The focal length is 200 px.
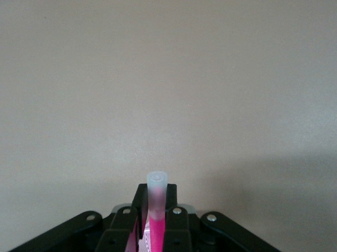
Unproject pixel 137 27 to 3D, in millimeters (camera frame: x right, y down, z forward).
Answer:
(-52, -164, 328)

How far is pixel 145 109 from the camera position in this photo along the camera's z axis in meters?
0.307

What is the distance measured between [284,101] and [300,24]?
11.3 cm

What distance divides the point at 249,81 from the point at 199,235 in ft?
0.769

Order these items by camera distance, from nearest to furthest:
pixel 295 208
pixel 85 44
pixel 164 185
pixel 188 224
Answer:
pixel 188 224
pixel 164 185
pixel 295 208
pixel 85 44

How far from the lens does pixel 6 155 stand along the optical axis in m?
0.342

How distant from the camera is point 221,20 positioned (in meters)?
0.303

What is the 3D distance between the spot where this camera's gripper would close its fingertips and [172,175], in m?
0.122

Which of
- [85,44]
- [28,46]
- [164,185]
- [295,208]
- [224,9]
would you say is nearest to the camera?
[164,185]

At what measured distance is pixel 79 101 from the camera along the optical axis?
0.330 m

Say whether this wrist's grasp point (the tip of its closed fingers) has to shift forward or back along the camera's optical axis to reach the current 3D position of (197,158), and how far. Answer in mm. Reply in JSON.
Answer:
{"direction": "forward", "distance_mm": 118}

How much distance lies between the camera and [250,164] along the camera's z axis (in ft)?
0.881

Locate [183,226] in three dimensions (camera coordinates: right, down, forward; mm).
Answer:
(7, 50, 103)

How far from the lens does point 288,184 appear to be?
25.6 cm

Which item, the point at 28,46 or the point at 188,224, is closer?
the point at 188,224

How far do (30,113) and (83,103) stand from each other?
10.1 centimetres

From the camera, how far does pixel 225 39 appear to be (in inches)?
11.71

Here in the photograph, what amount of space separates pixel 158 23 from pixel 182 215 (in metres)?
0.301

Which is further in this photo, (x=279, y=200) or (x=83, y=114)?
(x=83, y=114)

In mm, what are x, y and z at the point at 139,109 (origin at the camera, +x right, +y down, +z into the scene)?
(-46, -28, 309)

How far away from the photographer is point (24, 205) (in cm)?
32.3

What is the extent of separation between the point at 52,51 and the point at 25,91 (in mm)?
86

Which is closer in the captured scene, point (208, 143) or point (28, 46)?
point (208, 143)

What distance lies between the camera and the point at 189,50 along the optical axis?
306 mm

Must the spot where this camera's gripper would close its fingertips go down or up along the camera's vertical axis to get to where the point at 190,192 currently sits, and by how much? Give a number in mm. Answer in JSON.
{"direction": "down", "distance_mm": 25}

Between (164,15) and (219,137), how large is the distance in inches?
8.28

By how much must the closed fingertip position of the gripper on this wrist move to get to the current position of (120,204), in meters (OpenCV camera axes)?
(-0.061, 0.048, 0.129)
